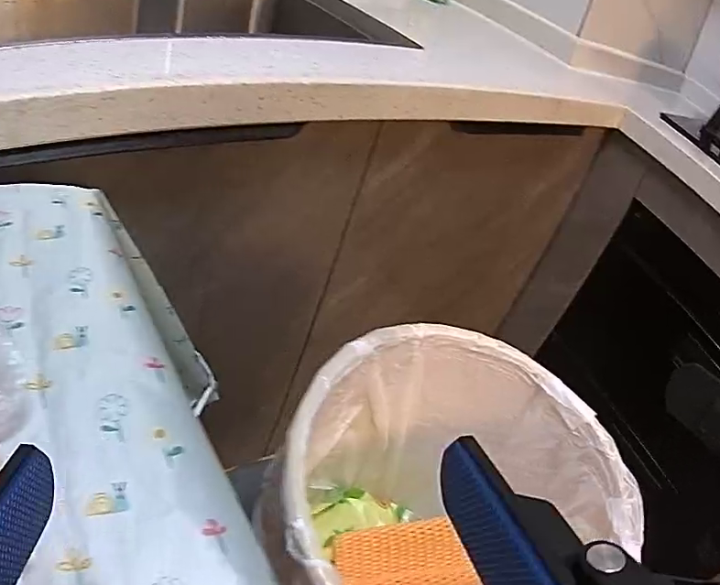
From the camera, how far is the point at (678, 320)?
33 in
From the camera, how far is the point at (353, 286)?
29 in
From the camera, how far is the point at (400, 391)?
17 in
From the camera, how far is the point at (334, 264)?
27 in
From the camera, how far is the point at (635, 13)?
36 in
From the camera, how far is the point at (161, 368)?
11 in
